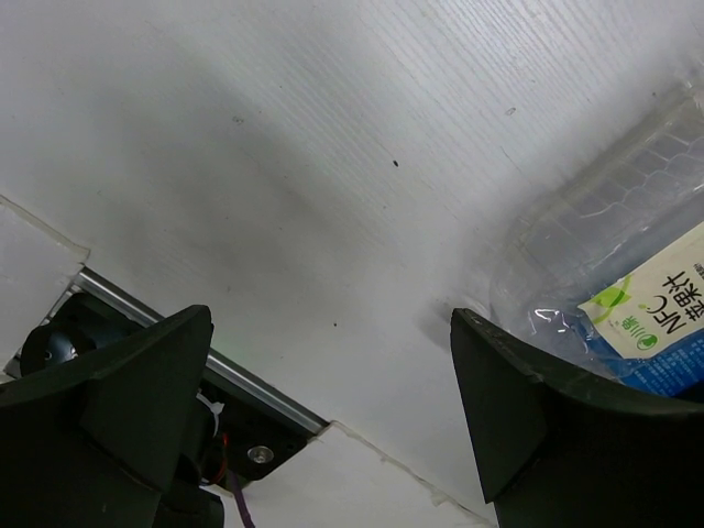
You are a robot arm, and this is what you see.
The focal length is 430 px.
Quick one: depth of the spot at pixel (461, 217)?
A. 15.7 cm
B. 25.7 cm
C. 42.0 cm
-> B. 25.7 cm
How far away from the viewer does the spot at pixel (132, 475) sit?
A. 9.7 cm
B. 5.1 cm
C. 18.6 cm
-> A. 9.7 cm
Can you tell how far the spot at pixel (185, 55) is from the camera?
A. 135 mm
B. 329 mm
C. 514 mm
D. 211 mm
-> D. 211 mm
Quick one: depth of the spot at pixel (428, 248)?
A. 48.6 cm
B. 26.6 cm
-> B. 26.6 cm
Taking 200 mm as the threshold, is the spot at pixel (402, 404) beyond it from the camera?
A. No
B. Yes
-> B. Yes
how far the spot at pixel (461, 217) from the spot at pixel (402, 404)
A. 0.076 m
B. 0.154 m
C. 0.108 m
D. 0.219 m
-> B. 0.154 m
